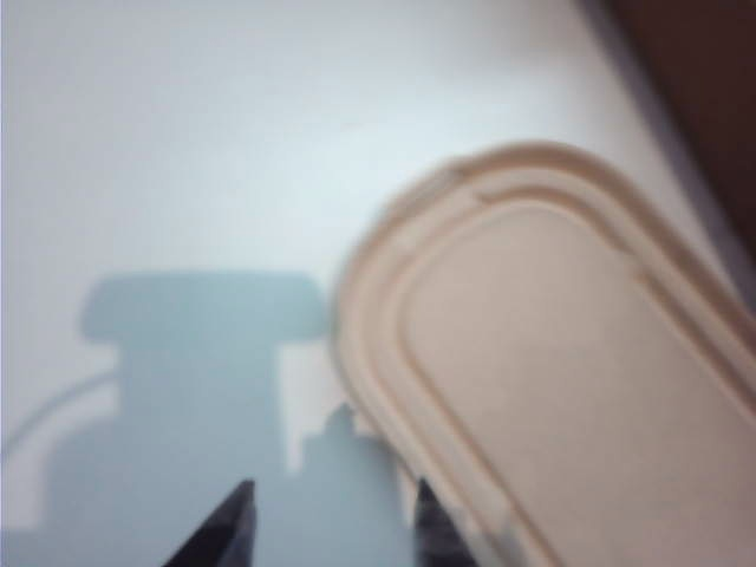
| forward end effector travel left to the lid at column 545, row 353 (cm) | 9 |
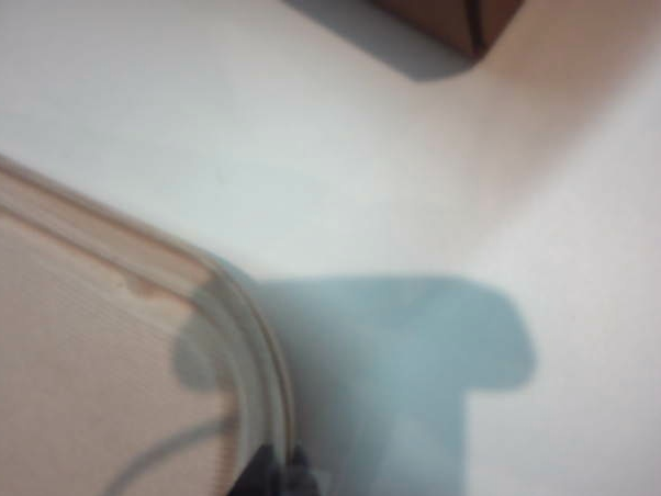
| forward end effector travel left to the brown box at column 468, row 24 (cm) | 6 |
